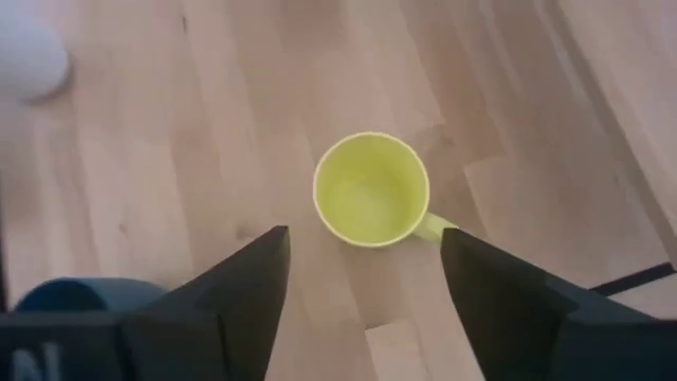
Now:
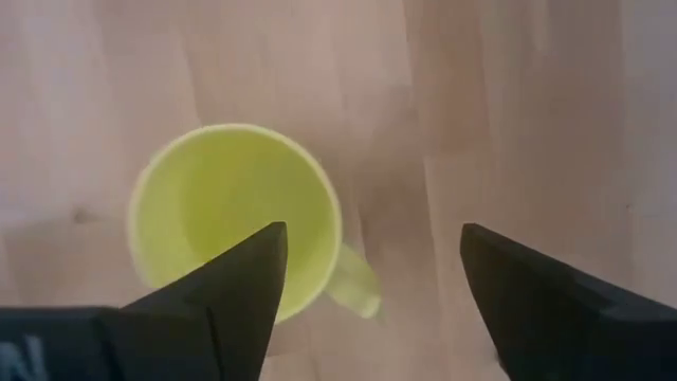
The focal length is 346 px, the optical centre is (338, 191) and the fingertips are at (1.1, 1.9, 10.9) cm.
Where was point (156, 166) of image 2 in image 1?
[318, 172]
